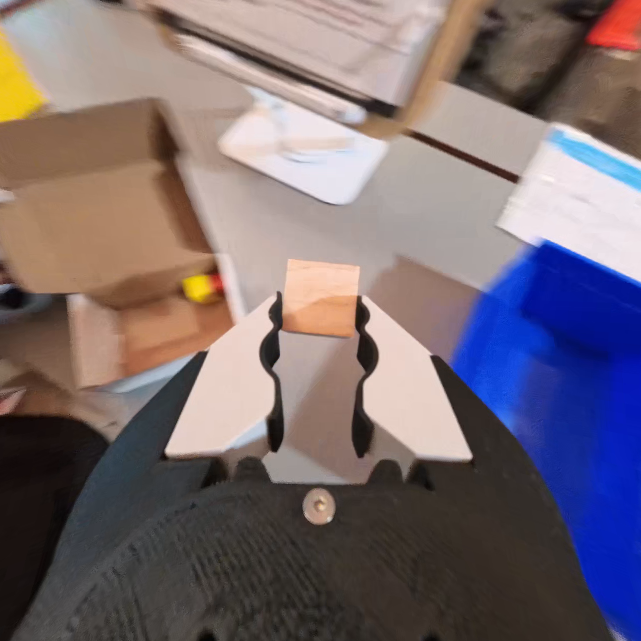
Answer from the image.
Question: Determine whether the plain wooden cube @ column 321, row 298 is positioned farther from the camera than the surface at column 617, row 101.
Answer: no

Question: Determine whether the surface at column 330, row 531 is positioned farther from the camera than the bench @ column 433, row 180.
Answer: no

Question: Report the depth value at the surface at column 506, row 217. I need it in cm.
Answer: 41.3 centimeters

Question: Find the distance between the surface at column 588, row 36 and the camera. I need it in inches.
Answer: 49.9 inches

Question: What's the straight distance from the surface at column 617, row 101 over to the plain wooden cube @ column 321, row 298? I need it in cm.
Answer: 276.1 centimeters

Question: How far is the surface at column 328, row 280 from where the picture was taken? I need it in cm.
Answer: 14.4 centimeters

